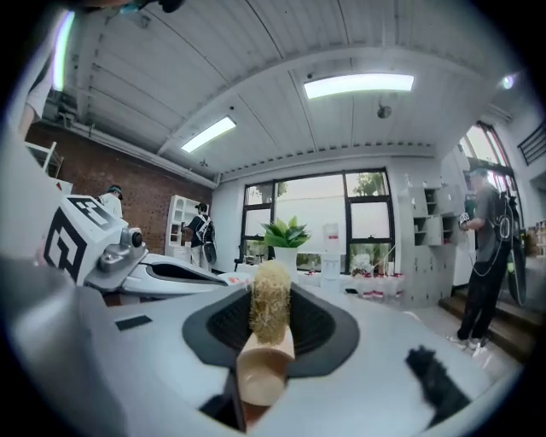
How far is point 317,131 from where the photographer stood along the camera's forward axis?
1.977m

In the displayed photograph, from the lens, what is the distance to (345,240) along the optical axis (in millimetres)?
2438

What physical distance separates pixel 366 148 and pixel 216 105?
9.036 ft

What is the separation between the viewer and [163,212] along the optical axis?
2.490 metres

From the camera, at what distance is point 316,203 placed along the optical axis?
9.263 ft

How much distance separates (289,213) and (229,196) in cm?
184.8

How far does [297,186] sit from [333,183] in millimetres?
848

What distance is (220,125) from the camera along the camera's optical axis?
150.6cm

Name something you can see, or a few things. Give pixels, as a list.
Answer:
- brush [270,317]

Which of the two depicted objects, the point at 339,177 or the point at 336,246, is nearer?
the point at 336,246

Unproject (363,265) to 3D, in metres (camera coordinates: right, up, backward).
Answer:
(1.646, -0.853, -2.043)

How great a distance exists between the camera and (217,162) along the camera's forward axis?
3.060m

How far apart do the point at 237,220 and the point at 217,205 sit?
0.949 m

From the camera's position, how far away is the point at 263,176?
3.253 m

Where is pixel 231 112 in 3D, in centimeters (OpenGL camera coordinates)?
(-68.7, 170.0, -162.3)

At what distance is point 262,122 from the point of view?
187.1 cm

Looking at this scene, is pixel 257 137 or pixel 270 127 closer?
pixel 270 127
